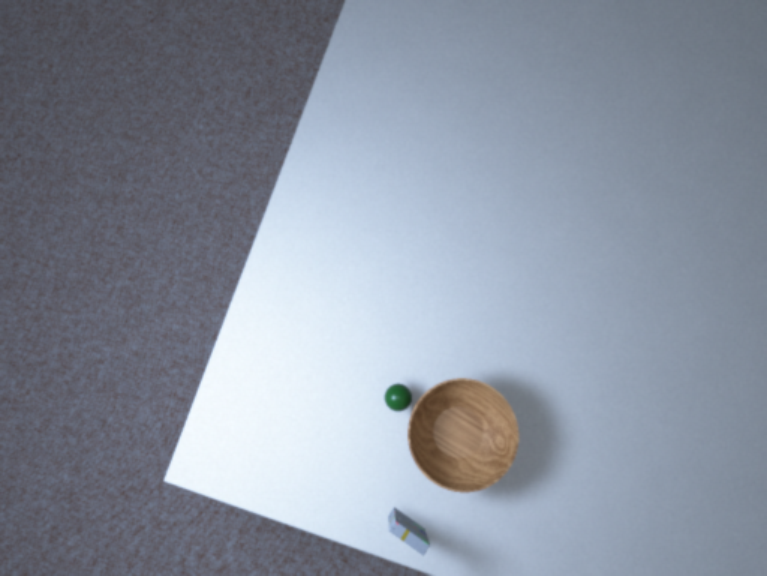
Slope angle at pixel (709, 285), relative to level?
0 deg

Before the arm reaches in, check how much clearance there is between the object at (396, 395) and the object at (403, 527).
14.2 cm

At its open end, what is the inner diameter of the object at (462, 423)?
15.5 cm

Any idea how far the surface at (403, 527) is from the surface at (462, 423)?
19.4 cm

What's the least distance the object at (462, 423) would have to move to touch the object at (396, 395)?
1.6 cm

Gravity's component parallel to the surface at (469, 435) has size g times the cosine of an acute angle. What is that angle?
90 deg

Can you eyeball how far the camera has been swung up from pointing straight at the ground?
10 deg

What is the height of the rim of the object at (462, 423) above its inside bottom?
5.9 cm

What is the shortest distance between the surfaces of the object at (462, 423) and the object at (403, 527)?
6.7 cm

